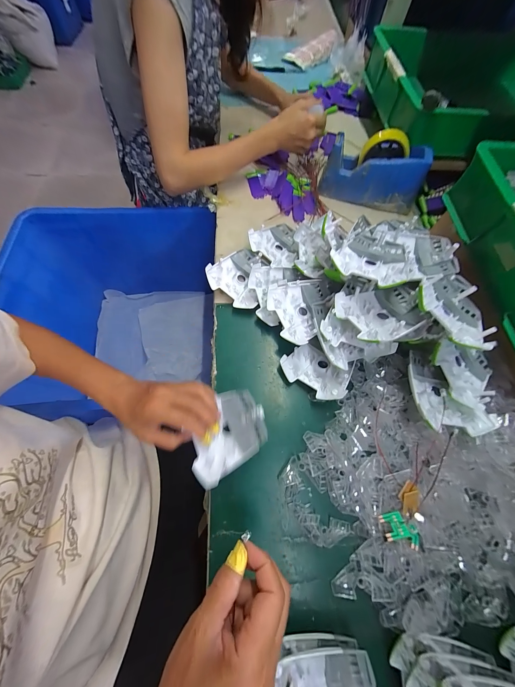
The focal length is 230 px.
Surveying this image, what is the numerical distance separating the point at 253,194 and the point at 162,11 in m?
0.271

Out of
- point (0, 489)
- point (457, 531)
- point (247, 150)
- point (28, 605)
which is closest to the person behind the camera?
point (0, 489)

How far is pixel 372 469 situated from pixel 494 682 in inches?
7.14

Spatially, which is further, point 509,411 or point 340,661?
point 509,411

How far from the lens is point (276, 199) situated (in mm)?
520

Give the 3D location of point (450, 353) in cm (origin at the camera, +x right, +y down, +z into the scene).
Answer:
(26.1, 1.4, 31.6)

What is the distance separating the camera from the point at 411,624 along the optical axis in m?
0.251

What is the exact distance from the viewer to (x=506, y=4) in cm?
60.8

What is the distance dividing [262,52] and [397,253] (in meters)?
0.979

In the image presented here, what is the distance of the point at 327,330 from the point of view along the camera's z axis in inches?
13.37

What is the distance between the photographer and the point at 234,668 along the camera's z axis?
5.84 inches

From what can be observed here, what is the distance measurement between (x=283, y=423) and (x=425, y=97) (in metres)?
0.569

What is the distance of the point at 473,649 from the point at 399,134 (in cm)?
73.3

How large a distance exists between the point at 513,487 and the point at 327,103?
974 mm

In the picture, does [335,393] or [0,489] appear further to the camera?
[335,393]

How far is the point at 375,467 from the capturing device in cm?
30.1

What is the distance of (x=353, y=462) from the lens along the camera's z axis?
1.023 ft

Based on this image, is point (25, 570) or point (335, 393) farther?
point (335, 393)

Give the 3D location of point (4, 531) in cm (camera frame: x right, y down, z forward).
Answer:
(-21.3, 15.8, 19.6)

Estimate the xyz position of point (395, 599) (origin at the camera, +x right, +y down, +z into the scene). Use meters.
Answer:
(0.154, 0.287, 0.261)

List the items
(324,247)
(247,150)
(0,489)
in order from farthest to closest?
(247,150)
(324,247)
(0,489)

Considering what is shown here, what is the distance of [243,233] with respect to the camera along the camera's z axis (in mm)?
487

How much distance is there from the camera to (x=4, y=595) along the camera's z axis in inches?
7.30
